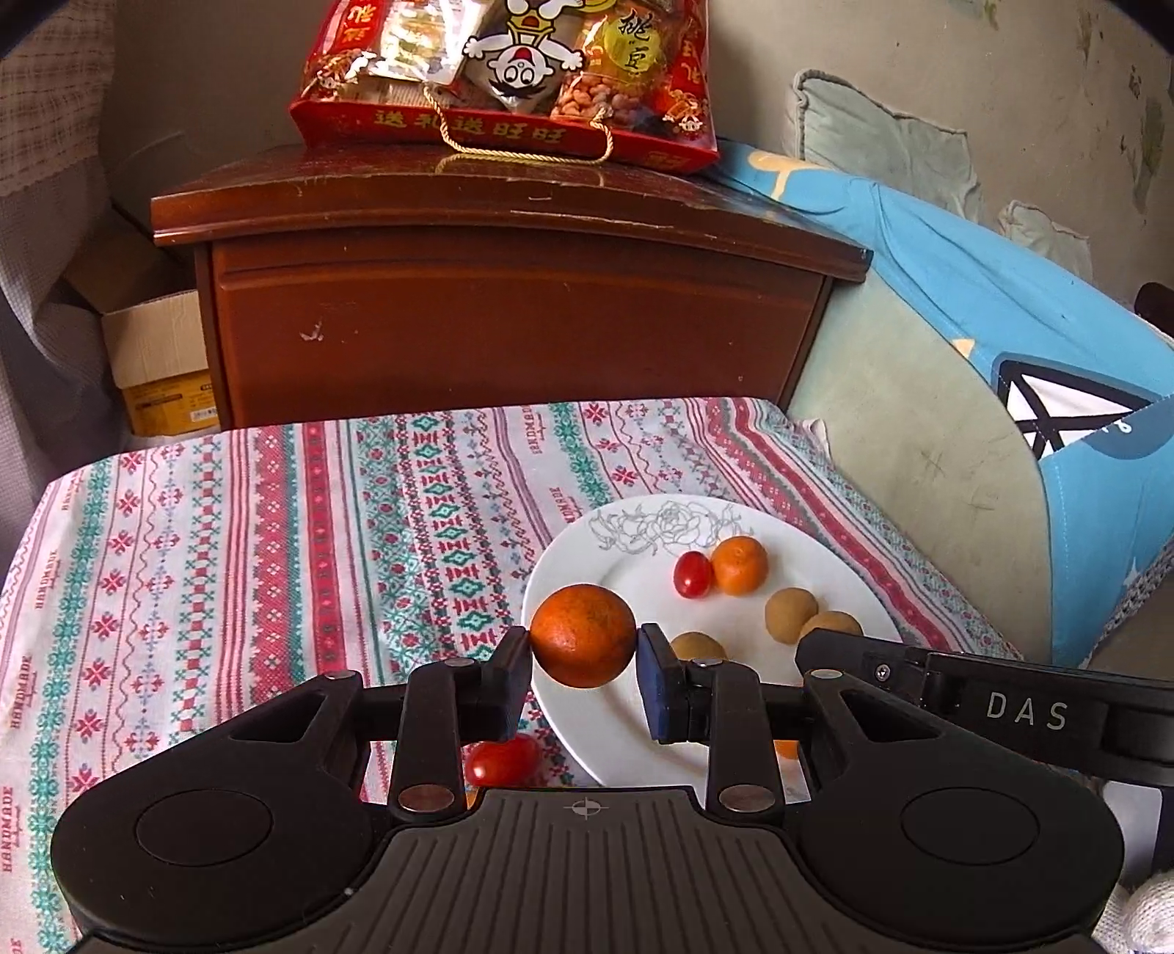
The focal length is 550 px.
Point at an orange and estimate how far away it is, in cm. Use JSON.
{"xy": [580, 630], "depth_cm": 14.2}
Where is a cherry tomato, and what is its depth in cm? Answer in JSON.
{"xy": [695, 571], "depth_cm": 27.1}
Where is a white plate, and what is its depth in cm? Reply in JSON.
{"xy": [625, 548], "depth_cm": 28.9}
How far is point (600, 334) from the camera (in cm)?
35.5
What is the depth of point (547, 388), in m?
0.370
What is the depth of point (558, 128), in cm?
41.0
